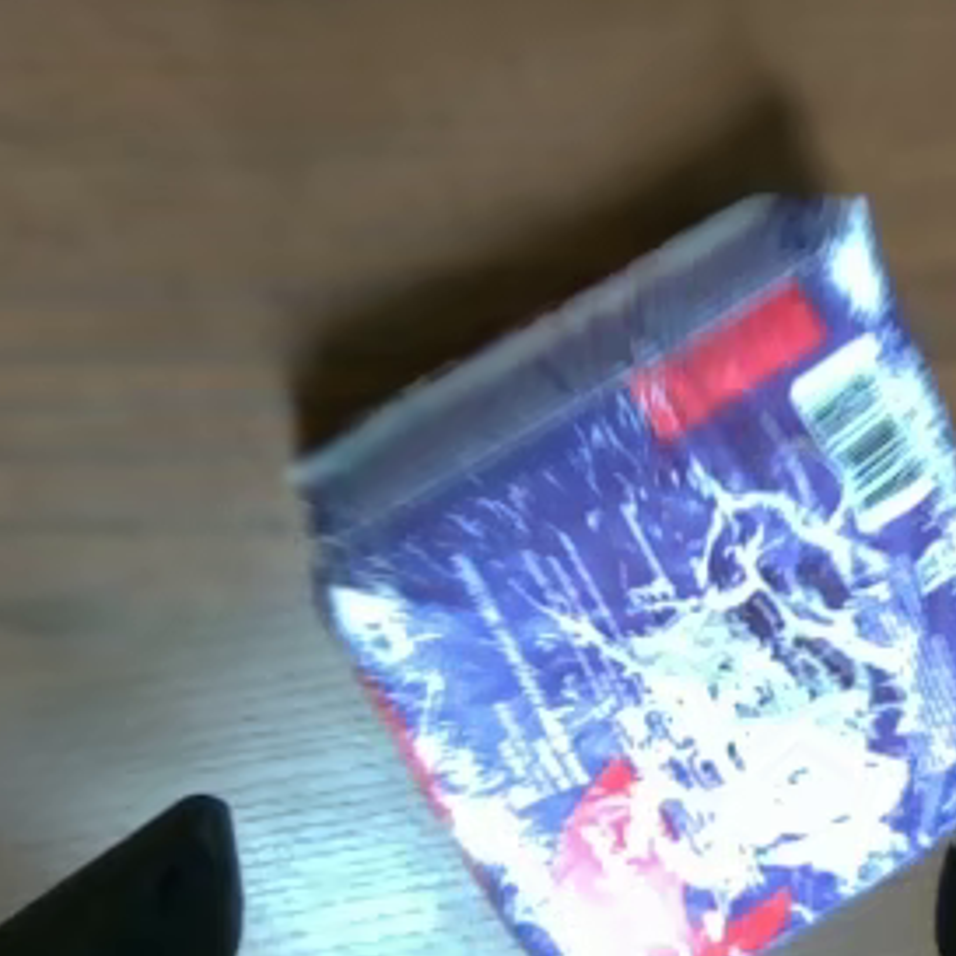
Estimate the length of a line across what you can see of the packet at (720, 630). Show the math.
Physical span ≈ 13.0 cm
Endpoints: (542, 319), (867, 887)
Span in the image = √((867 - 542)² + (887 - 319)²) = 654 px
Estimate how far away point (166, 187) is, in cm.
22.6
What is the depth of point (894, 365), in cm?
20.7
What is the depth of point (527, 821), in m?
0.21
